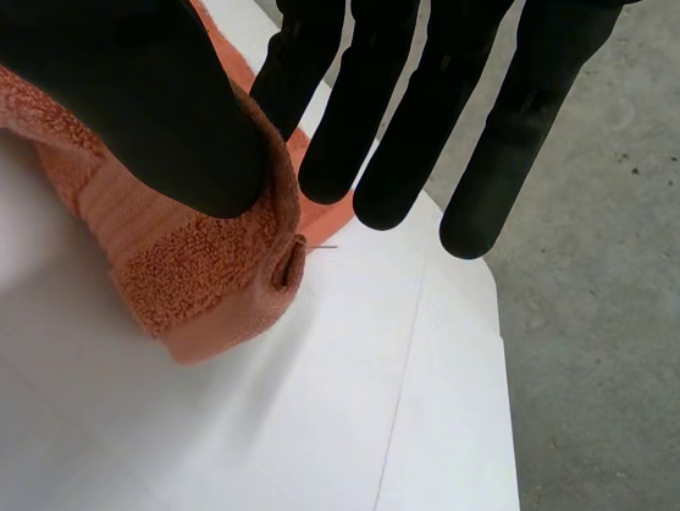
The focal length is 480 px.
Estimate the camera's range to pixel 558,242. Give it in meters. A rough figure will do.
Close to 0.65 m.

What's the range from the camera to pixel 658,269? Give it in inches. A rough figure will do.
Approximately 25 in.

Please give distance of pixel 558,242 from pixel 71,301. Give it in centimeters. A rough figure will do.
Estimated: 61 cm.

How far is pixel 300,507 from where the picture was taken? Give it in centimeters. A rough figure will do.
Looks like 21 cm.

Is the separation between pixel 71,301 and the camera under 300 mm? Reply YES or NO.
YES

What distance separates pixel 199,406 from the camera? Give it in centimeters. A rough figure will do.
That's 20 cm.

